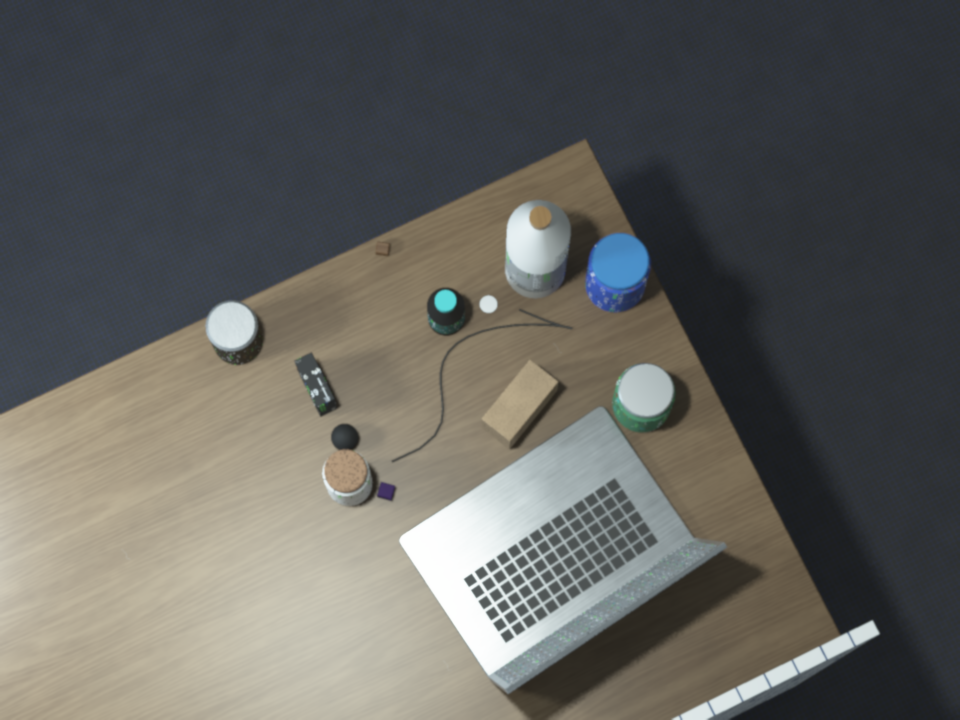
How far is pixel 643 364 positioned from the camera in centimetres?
373.7

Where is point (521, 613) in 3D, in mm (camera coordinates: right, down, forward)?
(59, 362, 3771)

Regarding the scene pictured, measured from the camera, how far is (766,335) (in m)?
4.620

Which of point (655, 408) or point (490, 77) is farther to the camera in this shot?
point (490, 77)

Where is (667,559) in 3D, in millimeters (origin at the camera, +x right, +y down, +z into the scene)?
(266, 283, 3749)

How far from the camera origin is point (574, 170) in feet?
12.831

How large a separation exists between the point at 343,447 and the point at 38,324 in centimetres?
102.3

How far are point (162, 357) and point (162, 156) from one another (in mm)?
906

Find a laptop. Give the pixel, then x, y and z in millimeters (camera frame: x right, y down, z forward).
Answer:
(553, 549), at (105, 272, 3789)

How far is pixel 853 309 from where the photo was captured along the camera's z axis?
182.27 inches

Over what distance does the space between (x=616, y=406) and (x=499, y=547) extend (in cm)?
26.3

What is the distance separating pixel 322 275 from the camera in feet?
12.729

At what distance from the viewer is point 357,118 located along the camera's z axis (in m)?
4.696

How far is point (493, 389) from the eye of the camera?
3847 millimetres

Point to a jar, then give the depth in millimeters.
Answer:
(617, 272), 3727 millimeters

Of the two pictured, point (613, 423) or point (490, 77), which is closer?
point (613, 423)

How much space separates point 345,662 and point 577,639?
0.390 m

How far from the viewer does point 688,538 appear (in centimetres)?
379.3
